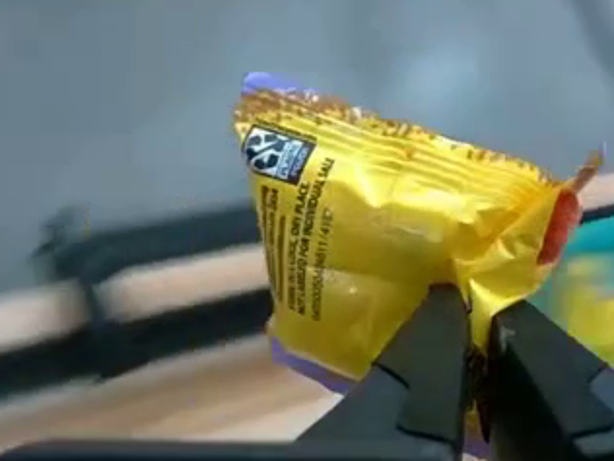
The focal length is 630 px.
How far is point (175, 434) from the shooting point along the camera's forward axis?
299 millimetres

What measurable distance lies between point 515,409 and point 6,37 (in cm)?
144.9

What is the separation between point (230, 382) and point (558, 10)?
167.1 centimetres

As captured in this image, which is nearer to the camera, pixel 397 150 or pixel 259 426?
pixel 397 150

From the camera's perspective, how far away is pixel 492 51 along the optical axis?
154.2cm

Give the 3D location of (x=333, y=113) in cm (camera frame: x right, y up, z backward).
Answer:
(0.5, 2.1, -11.4)

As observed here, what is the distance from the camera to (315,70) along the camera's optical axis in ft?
4.682

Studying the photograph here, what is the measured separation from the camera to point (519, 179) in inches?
3.92

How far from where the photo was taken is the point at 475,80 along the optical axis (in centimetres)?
150.1

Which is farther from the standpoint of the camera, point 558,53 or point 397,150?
point 558,53

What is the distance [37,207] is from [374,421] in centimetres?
124.8

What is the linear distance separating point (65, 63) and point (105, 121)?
0.151 meters

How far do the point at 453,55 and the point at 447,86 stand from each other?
0.099m

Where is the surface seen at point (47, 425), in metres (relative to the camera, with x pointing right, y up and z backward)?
(-0.109, -0.083, -0.294)

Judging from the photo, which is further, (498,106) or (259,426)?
(498,106)

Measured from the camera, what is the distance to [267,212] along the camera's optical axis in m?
0.112

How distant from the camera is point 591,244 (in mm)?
349

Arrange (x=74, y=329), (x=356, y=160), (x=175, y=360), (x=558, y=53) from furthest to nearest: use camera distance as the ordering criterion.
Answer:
(x=558, y=53) > (x=175, y=360) > (x=74, y=329) > (x=356, y=160)

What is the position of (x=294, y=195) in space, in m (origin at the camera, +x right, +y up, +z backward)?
(-0.002, 0.006, -0.108)

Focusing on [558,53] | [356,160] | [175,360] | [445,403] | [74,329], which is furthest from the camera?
[558,53]

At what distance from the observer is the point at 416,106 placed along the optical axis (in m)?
1.440

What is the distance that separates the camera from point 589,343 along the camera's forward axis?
32.3cm
